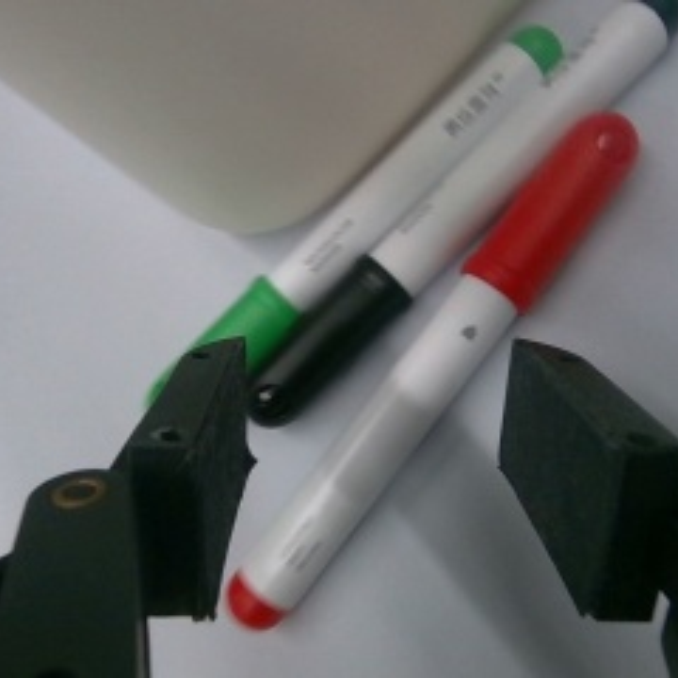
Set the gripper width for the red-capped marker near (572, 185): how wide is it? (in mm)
Roughly 13 mm
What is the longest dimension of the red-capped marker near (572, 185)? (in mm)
Roughly 137 mm
